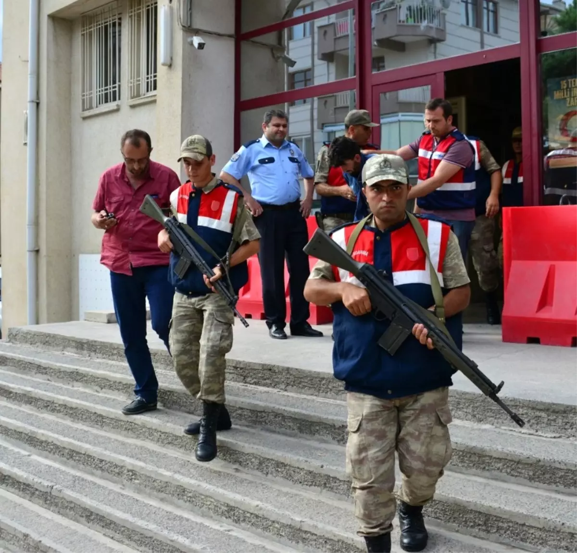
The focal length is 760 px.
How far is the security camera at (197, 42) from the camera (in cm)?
905.5
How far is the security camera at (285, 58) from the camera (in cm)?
946.1
